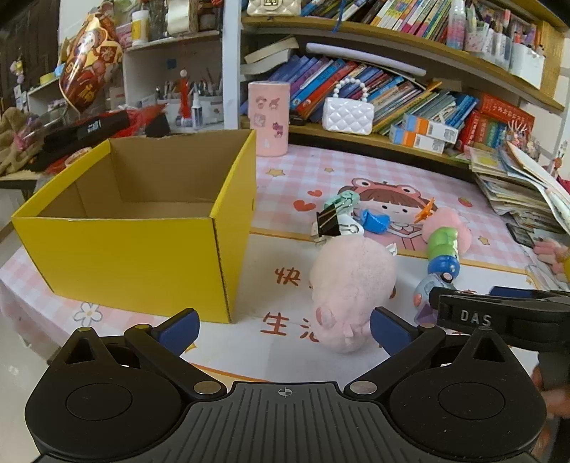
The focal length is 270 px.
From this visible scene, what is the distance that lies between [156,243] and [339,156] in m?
0.495

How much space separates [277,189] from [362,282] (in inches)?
10.82

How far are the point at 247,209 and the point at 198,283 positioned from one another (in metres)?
0.128

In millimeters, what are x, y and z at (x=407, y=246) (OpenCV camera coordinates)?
(163, 1, 336)

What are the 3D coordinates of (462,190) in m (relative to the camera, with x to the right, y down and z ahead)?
(0.407, -0.129, 0.514)

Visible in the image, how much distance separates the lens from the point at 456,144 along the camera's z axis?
59.1 cm

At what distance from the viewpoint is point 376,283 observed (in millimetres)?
197

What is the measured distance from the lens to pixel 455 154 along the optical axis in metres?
0.557

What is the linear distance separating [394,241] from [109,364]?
1.142 feet

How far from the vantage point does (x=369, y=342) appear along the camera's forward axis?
0.225m

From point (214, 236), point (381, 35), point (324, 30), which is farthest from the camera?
point (324, 30)

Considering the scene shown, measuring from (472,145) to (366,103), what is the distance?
0.343 m

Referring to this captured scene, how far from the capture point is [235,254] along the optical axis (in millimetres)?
239

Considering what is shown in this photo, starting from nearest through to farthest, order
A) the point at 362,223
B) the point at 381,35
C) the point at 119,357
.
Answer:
the point at 119,357
the point at 362,223
the point at 381,35

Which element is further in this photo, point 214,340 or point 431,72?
point 431,72

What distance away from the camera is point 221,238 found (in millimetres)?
179

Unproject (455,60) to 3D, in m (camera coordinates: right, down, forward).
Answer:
(0.433, -0.477, 0.458)

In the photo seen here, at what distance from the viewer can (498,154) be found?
0.474 metres

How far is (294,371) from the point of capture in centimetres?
20.2

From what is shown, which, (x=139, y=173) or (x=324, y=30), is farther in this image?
(x=324, y=30)

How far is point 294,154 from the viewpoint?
562 millimetres

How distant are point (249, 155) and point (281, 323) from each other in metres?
0.182

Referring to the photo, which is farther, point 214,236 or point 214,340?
point 214,340
